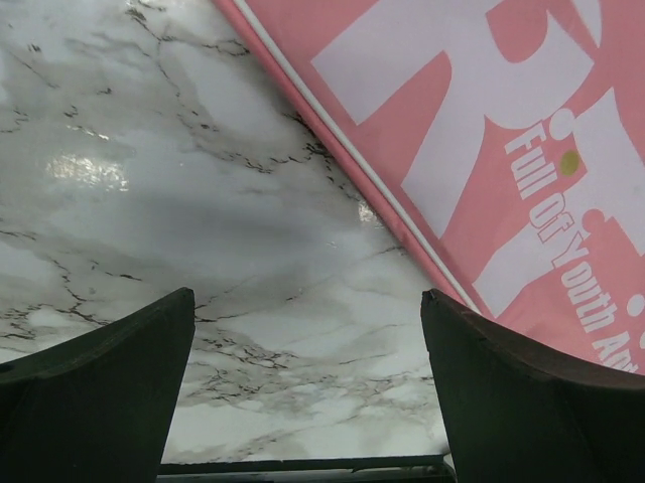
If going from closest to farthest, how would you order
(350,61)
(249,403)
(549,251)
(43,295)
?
(350,61) → (43,295) → (549,251) → (249,403)

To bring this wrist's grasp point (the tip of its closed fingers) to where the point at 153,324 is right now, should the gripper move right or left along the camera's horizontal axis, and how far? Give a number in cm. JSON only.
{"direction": "left", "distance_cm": 4.2}

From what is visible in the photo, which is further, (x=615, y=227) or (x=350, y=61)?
(x=615, y=227)

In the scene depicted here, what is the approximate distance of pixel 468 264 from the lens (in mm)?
177

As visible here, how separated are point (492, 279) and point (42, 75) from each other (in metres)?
0.19

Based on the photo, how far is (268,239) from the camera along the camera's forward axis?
17.1 centimetres

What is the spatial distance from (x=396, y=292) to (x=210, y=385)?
105mm

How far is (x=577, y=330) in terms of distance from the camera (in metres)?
0.20

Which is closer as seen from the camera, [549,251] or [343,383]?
[549,251]

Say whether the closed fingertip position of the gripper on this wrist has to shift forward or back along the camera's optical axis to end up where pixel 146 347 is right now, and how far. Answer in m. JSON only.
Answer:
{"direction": "back", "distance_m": 0.042}

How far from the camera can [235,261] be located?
0.17 metres

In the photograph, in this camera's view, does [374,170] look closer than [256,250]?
Yes

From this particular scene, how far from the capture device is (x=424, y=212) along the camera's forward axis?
162 mm

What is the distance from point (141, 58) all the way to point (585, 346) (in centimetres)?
23.7

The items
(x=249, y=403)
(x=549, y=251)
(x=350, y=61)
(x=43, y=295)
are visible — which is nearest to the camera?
(x=350, y=61)

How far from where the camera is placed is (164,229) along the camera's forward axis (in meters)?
0.16

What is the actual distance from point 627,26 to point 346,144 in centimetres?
12.2

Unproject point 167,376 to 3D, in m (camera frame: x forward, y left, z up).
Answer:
(0.122, 0.049, -0.041)

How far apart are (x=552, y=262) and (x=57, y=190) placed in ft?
0.70

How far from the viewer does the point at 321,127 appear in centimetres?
14.5

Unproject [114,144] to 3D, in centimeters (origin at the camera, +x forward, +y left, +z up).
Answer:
(14.1, 7.6, 3.7)

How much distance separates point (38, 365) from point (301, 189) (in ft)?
0.36

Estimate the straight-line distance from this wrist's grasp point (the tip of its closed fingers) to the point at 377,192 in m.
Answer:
0.05

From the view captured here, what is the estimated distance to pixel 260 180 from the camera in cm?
16.0

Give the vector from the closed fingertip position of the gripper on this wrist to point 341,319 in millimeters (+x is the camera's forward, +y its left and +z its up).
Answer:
(51, -14, -18)

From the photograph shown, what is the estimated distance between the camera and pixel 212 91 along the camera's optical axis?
0.464 feet

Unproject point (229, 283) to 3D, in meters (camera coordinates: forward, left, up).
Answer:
(0.176, 0.043, -0.016)
